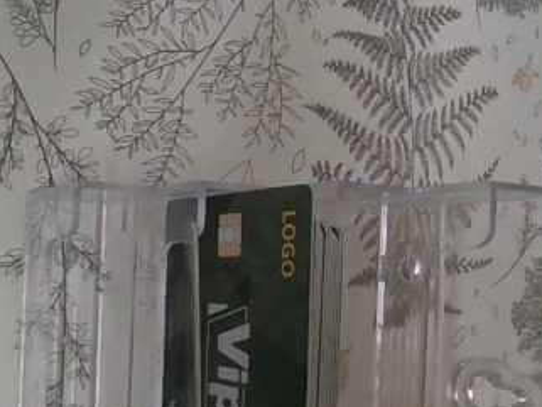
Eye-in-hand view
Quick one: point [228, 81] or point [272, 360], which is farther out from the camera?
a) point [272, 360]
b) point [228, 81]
b
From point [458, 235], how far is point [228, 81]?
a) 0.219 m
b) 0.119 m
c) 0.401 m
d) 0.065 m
b
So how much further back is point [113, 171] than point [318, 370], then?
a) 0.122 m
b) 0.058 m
b
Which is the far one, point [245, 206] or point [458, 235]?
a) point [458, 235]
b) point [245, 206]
a
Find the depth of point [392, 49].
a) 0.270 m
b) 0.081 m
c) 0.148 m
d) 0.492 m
a
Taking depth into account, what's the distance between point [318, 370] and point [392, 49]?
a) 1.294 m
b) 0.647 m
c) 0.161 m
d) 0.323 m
c
